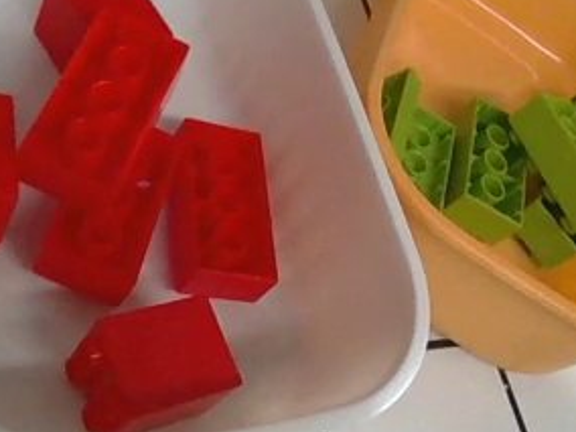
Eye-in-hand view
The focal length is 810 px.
What distance is there between the white tub at <360, 327> and the point at <177, 102>?
12.3 centimeters.
Do you think the point at <457, 55> or the point at <286, 412> is closer to the camera?
The point at <286, 412>.
Can you tell if the point at <106, 252> is more than 47 centimeters away from the camera? Return a boolean.
False
Tell me how far into the scene the white tub at <360, 327> sits, measured from the camera.
26.8 centimeters.
